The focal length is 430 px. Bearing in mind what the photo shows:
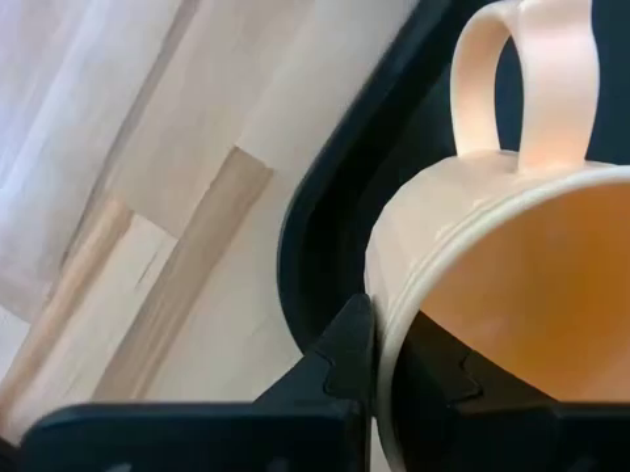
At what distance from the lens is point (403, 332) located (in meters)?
0.080

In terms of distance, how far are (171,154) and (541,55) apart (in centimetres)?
17.8

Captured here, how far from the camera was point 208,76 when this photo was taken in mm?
210

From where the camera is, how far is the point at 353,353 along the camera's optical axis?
0.236ft

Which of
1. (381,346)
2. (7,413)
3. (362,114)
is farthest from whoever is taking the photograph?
(7,413)

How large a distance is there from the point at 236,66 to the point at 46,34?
99mm

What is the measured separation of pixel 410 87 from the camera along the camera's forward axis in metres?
0.188

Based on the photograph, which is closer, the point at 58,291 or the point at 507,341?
the point at 507,341

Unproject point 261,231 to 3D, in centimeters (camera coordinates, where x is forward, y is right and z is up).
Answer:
(21.3, -2.6, 0.2)

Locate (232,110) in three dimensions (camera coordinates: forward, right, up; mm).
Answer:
(210, -40, 61)

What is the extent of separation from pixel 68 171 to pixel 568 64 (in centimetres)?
22.8

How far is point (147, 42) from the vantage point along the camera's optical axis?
0.213m

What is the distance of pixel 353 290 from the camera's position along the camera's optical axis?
0.679 feet

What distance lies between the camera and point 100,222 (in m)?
0.225

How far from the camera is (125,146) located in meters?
0.219

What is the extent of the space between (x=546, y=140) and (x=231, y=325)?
17.5cm

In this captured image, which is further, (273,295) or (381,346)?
(273,295)

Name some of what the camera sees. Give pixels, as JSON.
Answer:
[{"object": "loop handle", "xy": [526, 79]}]
